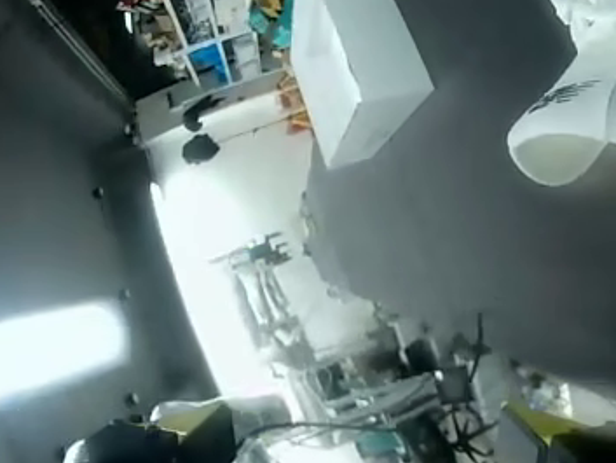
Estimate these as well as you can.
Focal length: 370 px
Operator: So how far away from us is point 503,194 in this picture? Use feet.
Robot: 1.2 feet
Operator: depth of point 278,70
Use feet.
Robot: 16.2 feet
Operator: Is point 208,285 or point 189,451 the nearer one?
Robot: point 189,451
